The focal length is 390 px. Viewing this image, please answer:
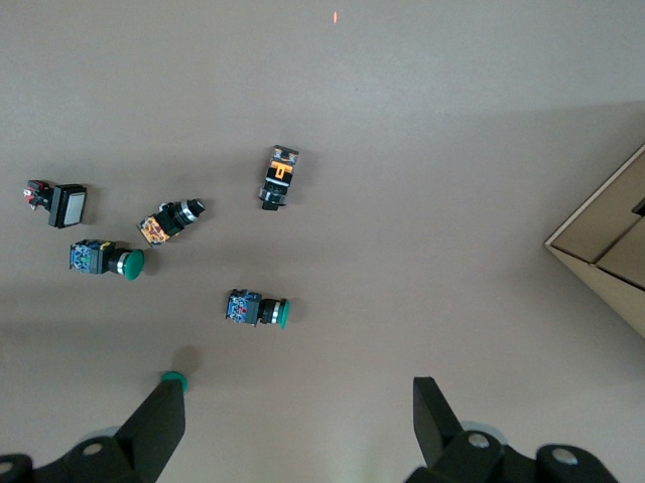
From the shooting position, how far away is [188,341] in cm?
53.8

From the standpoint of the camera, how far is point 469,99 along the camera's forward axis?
0.460m

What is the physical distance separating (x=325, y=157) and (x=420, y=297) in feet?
0.748

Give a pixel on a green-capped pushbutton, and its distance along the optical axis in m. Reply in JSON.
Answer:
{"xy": [256, 309], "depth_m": 0.500}

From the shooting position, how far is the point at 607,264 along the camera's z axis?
1.353ft

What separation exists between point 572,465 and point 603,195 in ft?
1.636

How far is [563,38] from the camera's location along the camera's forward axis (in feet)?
1.459

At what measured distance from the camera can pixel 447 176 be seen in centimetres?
48.5

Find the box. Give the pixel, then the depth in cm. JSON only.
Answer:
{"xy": [606, 242], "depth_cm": 43.3}

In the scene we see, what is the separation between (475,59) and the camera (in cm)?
44.8

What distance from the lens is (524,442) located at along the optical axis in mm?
608

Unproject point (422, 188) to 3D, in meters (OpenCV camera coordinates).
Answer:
(0.123, -0.068, 0.489)

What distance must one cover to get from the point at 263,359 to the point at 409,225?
0.903 ft

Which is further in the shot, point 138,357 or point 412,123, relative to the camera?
point 138,357

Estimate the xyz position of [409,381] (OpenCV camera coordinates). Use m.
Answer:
(0.124, 0.204, 0.570)

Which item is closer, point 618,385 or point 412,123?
point 412,123

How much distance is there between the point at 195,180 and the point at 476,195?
35.2cm

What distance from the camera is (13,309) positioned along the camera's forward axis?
516mm

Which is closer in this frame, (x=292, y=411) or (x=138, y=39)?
(x=138, y=39)
